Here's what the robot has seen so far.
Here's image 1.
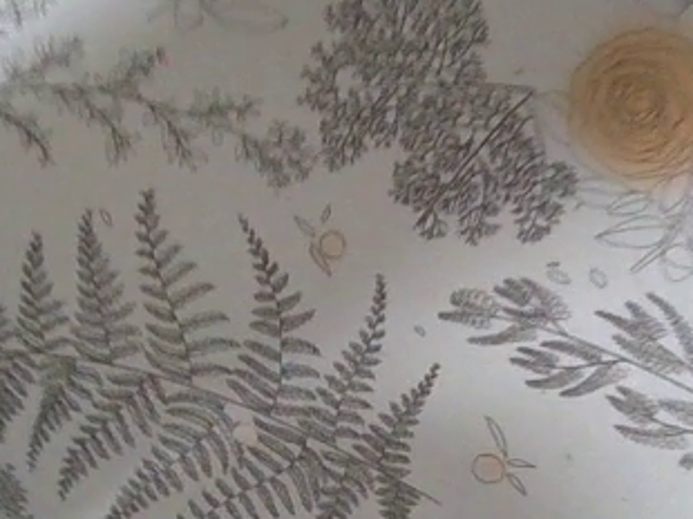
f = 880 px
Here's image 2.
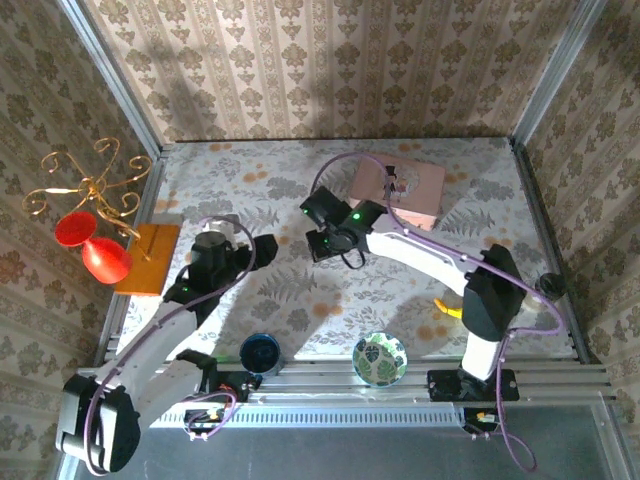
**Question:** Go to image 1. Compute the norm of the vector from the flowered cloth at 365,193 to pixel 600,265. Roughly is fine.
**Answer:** about 7 cm

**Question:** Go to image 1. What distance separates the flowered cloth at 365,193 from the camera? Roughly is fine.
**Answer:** about 24 cm

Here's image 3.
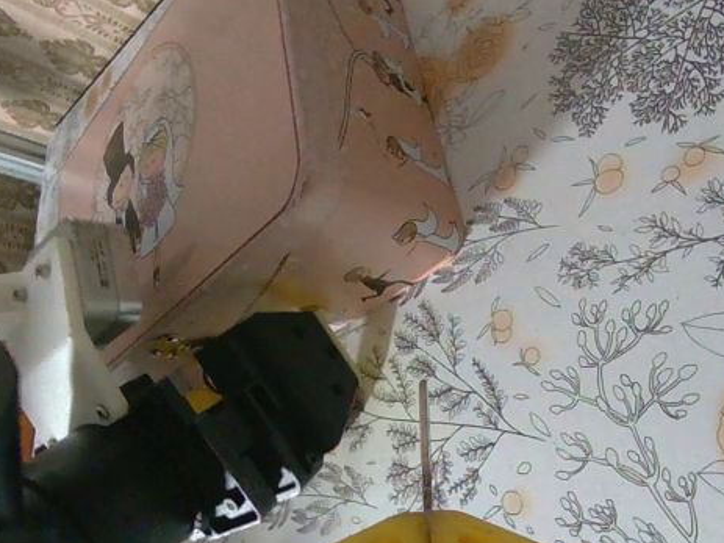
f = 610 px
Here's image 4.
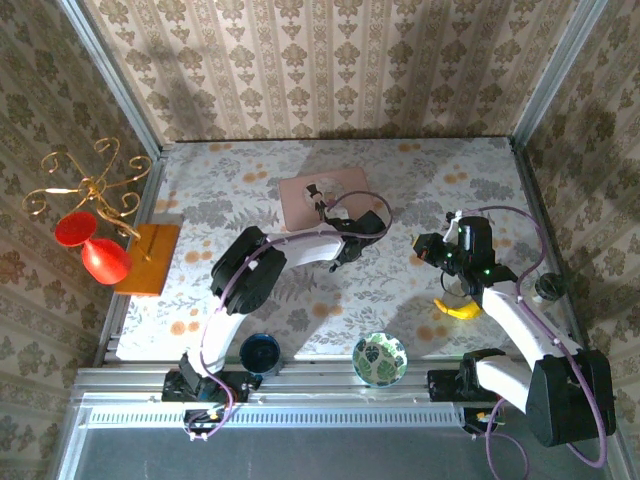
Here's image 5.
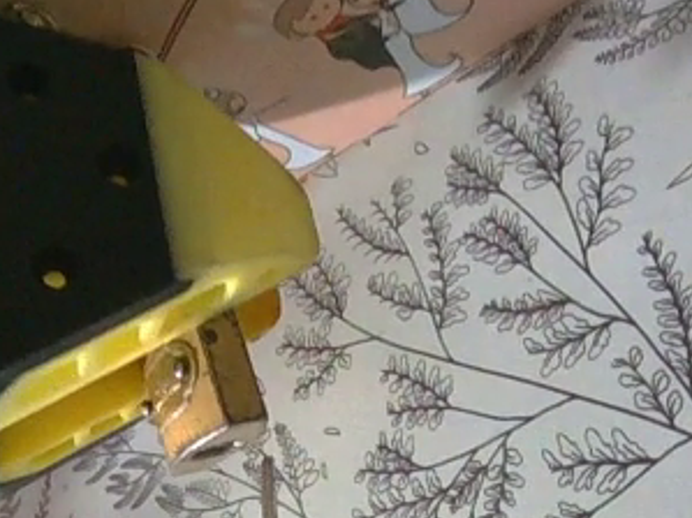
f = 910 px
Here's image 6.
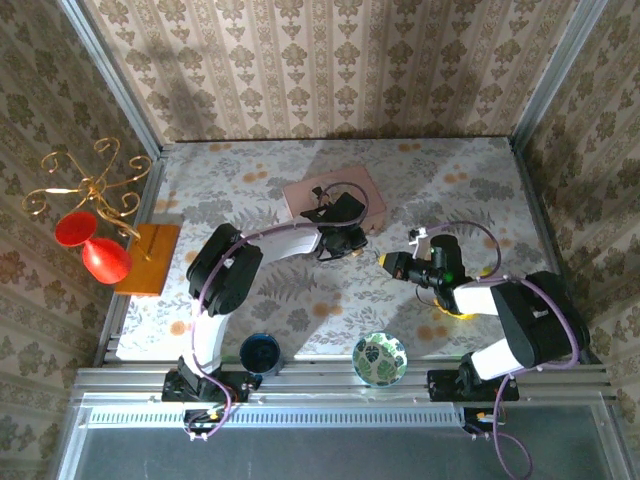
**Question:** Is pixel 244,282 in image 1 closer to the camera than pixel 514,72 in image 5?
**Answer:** no

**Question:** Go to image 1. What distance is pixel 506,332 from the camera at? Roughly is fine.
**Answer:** about 23 cm

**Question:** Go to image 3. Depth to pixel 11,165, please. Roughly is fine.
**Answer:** about 86 cm

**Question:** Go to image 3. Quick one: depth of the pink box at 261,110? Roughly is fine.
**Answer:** about 22 cm

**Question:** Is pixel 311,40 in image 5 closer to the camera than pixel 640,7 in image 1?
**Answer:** yes

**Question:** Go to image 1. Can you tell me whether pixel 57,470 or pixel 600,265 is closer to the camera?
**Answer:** pixel 600,265

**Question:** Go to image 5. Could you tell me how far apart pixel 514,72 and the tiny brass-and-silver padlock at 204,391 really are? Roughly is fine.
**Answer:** about 9 cm

